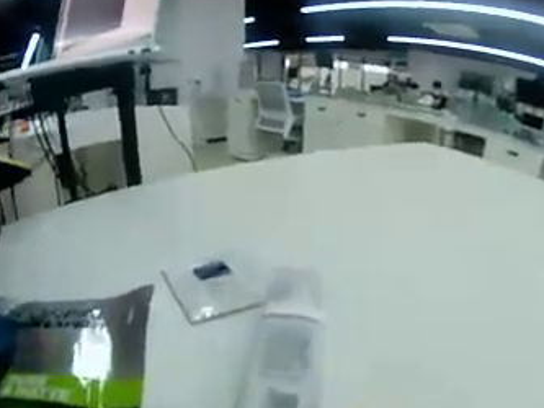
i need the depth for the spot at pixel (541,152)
66.5 inches
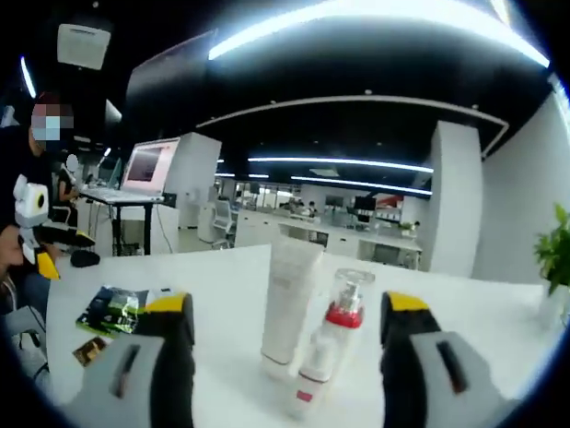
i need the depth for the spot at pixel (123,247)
61.6 inches
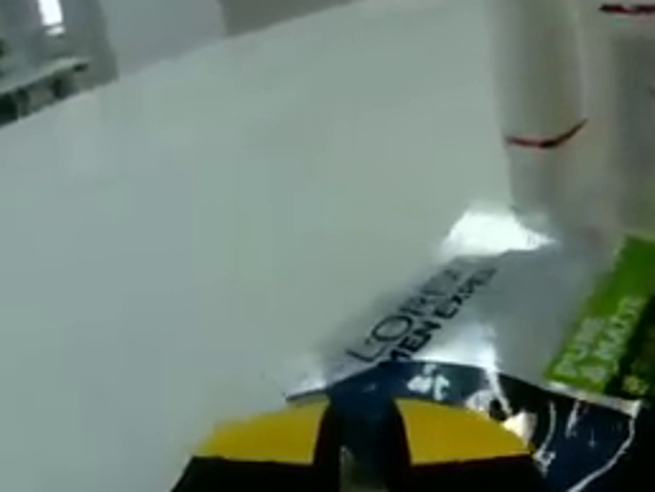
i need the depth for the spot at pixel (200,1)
101.3 inches
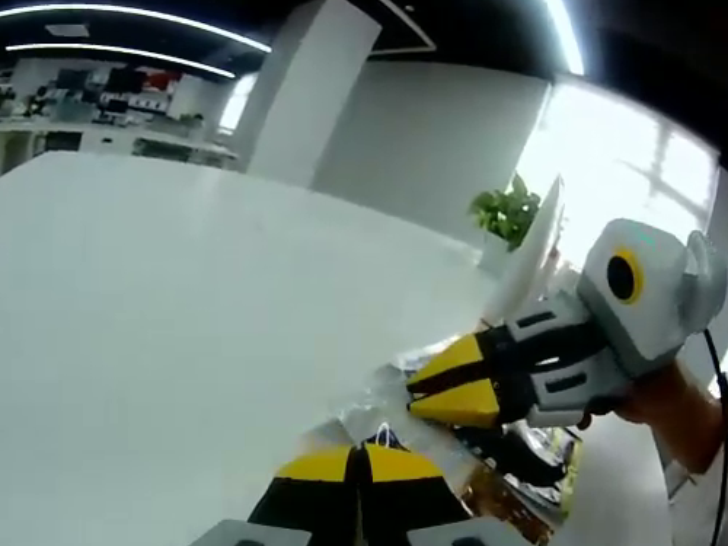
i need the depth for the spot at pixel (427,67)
106.3 inches
